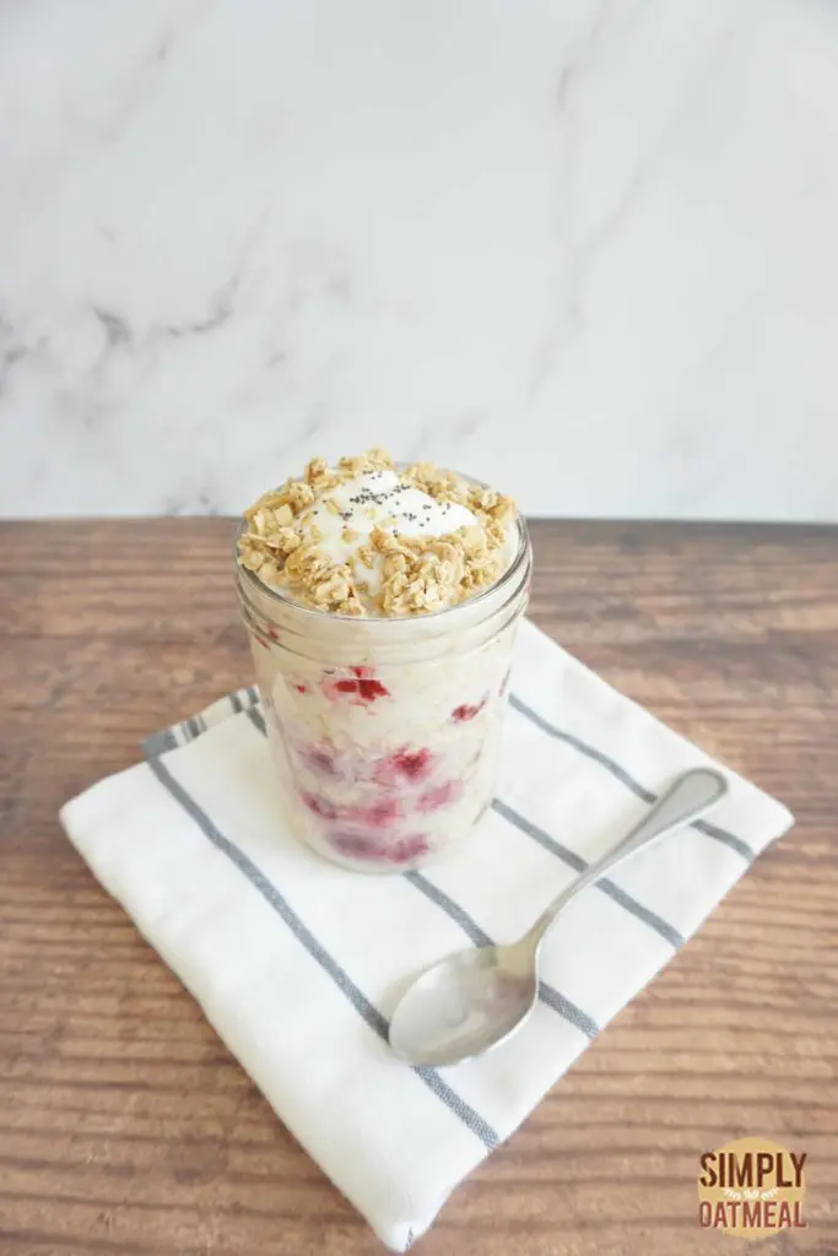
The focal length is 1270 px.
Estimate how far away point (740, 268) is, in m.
0.55
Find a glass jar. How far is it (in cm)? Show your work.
Location: (384, 716)
Opposite edges: (329, 856), (518, 520)
Size in the image = √((518 - 329)² + (856 - 520)²) = 386 px
Physical size ≈ 12.2 cm
Distance from the camera = focal length × physical size / size in the image = 1270 × 12.2 / 386 = 40.1 cm
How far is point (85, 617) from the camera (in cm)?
56.5
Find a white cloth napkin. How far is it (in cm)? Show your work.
Location: (378, 930)
Opposite edges: (172, 964), (790, 819)
Size in the image = √((790 - 172)² + (964 - 819)²) = 635 px
Physical size ≈ 21.1 cm
Distance from the camera = focal length × physical size / size in the image = 1270 × 21.1 / 635 = 42.2 cm
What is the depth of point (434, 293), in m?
0.55
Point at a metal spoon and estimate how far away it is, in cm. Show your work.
Location: (511, 972)
Opposite edges: (403, 1059), (719, 773)
Size in the image = √((719 - 403)² + (1059 - 773)²) = 426 px
Physical size ≈ 13.3 cm
Distance from the camera = focal length × physical size / size in the image = 1270 × 13.3 / 426 = 39.7 cm
